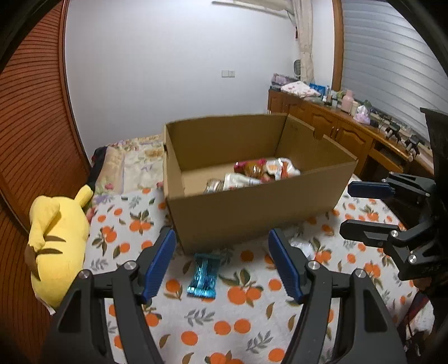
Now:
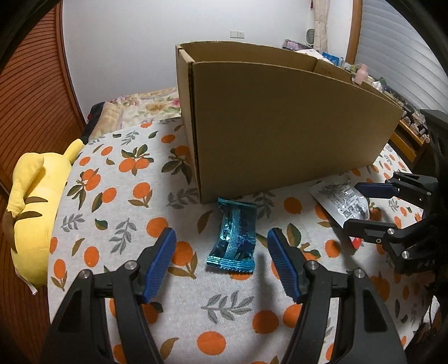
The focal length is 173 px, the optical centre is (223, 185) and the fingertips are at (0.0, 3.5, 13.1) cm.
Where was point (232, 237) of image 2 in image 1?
[201, 277]
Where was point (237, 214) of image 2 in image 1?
[205, 264]
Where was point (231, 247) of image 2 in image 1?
[200, 283]
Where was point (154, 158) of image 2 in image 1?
[154, 221]
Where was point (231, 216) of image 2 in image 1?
[202, 265]
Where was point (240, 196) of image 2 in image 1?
[210, 250]
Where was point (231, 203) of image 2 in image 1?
[202, 257]
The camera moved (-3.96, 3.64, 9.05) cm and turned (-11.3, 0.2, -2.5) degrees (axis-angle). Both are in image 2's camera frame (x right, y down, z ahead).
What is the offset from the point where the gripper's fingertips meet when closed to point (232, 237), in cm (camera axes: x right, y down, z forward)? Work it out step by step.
Same point in image 1: (201, 277)
Lens distortion: too large to triangulate
Depth ~ 12.3 cm
Right of the camera = (x - centre x) * depth / focal length = (232 - 223) * 12.3 / 173 = 0.6 cm
Down from the camera = (y - centre y) * depth / focal length = (237 - 185) * 12.3 / 173 = 3.7 cm
From the fingertips = (right, down, depth) - fingertips = (0.6, 3.7, 12.3) - (0.0, 3.5, 13.1) = (0.6, 0.2, -0.8) cm
Would closing now pinch that exact spot? yes
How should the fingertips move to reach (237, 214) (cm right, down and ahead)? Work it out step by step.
Same point in image 1: (205, 264)
Lens distortion: small
Corrected for the turn = (205, 264) rotated by (11.3, -0.2, 2.5) degrees = (203, 225)
Shift in x = 203 - 237 = -34 px
Pixels from centre = 203 - 223 = -20 px
Depth = (focal length * move right - pixels from centre * move ahead) / shift = (173 * (-3.96) - (-20) * 9.05) / (-34) = (-685.08 - (-181)) / (-34) = -504.08 / (-34) = 14.8 cm
Right of the camera = (x - centre x) * depth / focal length = (237 - 223) * 14.8 / 173 = 1.2 cm
Down from the camera = (y - centre y) * depth / focal length = (214 - 185) * 14.8 / 173 = 2.5 cm
From the fingertips = (right, down, depth) - fingertips = (1.2, 2.5, 14.8) - (0.0, 3.5, 13.1) = (1.2, -1.0, 1.7) cm
Would closing now pinch that exact spot? no
